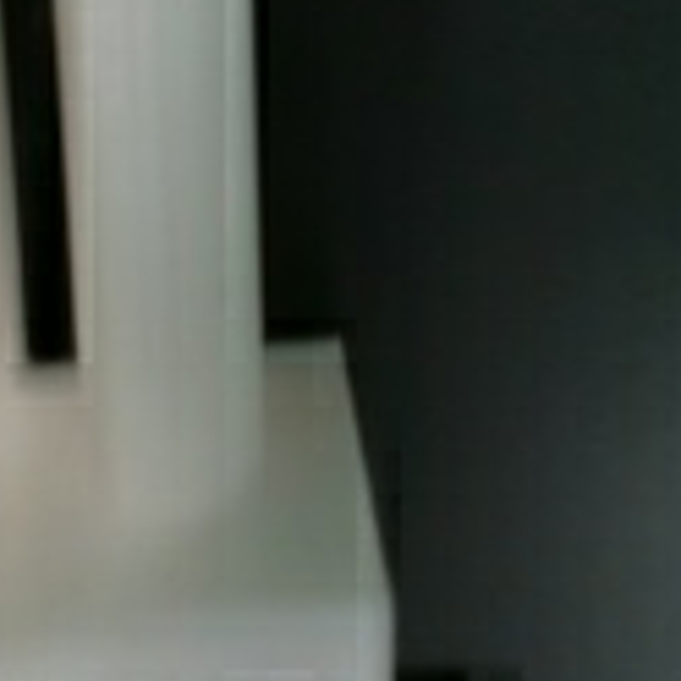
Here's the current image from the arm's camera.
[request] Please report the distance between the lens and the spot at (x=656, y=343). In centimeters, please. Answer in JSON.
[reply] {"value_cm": 9.7}
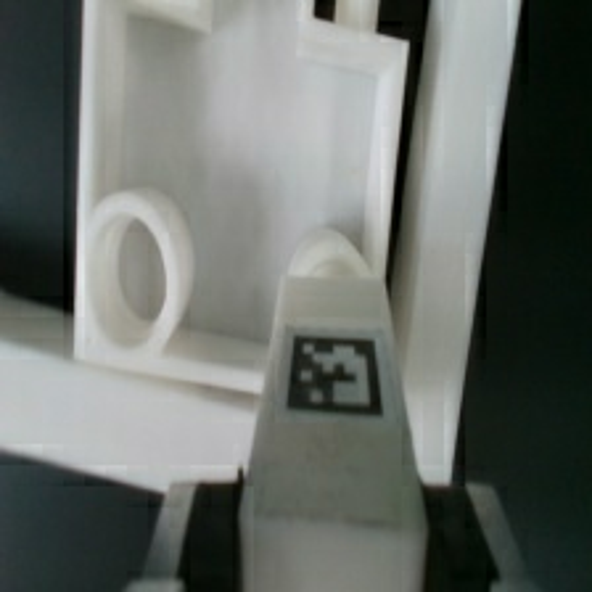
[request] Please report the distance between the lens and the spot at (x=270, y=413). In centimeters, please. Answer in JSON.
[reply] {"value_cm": 8.0}
